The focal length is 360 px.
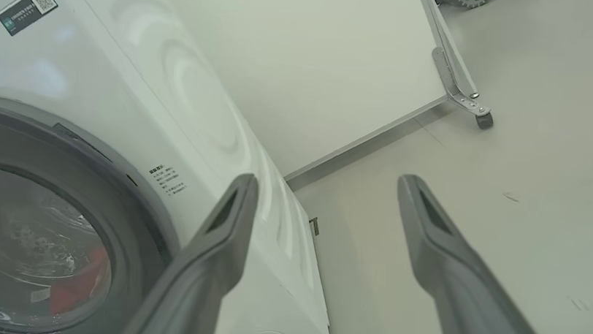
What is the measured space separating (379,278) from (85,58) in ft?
2.167

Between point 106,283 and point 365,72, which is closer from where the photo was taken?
point 106,283

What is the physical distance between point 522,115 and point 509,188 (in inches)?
12.42

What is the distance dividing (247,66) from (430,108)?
1.966 feet

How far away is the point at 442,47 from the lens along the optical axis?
1090 millimetres

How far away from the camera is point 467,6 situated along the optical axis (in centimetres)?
208.1

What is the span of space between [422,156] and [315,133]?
0.337 metres

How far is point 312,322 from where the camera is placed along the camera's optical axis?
2.115ft

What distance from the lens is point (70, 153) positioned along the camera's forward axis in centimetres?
43.8

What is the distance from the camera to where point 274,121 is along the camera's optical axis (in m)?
1.114

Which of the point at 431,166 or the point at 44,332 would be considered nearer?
the point at 44,332

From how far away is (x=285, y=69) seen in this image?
1.051m

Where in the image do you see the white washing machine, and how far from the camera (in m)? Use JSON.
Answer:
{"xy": [88, 71], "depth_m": 0.433}

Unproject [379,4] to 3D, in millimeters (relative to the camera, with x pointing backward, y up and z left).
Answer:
(-1008, 453, -231)

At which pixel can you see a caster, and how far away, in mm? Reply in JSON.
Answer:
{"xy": [483, 120], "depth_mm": 1018}

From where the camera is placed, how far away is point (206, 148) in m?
0.573

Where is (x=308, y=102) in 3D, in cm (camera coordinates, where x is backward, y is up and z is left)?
(-110.2, 19.6, -3.7)

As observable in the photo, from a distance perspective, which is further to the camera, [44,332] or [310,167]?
[310,167]

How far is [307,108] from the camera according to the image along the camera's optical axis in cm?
111.0
